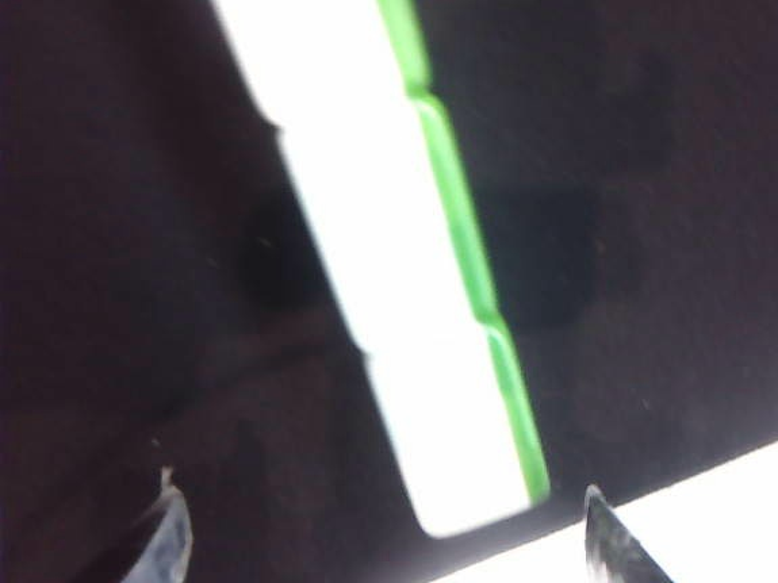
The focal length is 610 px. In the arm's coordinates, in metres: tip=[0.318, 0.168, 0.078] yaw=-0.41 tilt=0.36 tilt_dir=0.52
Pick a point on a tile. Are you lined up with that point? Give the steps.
Tile: at (467, 476)
Where the gripper would land: (362, 381)
Offset right in the picture ≈ 0.012 m
Offset up in the picture ≈ 0.005 m (as if seen from straight overhead; perspective puts the point's pixel below the landing spot)
Picture right, in the arm's axes = (cos(yaw), sin(yaw)) = (cos(-0.41), sin(-0.41)) = (0.917, -0.399)
Picture up, in the arm's axes = (-sin(yaw), cos(yaw)) = (0.399, 0.917)
Move = offset right × picture right + offset up × picture up = 0.012 × (0.917, -0.399) + 0.005 × (0.399, 0.917) = (0.013, 0.000) m
New position = tip + move = (0.318, 0.168) + (0.013, 0.000) = (0.331, 0.168) m
Distance to move = √(0.013² + 0.000²) = 0.013 m
Lined up (within 0.02 m)? 0.013 < 0.02, so yes
